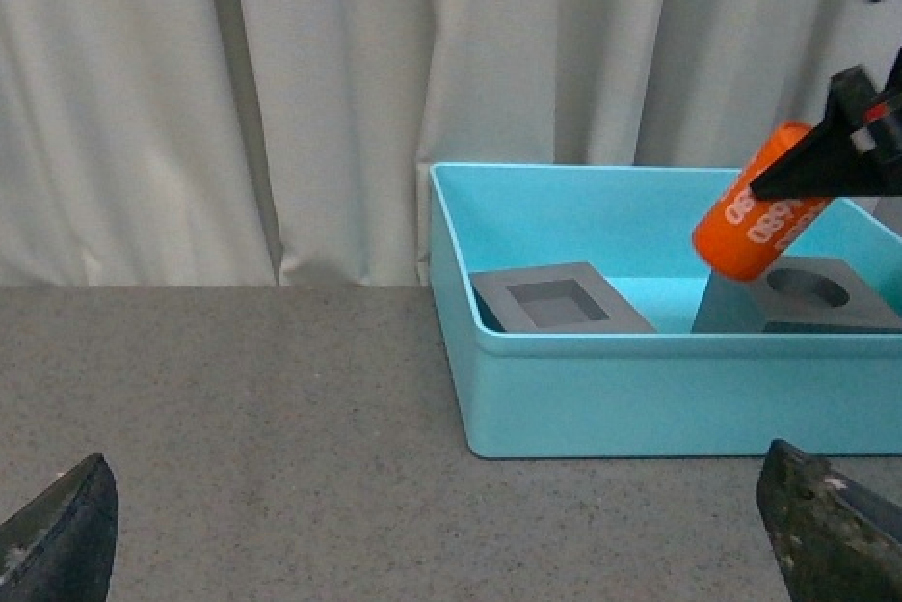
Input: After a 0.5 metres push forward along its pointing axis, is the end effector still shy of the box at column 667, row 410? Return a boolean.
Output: False
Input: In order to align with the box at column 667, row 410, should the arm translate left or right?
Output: right
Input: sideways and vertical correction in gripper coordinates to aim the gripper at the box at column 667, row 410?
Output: Right by 0.177 metres, down by 0.202 metres
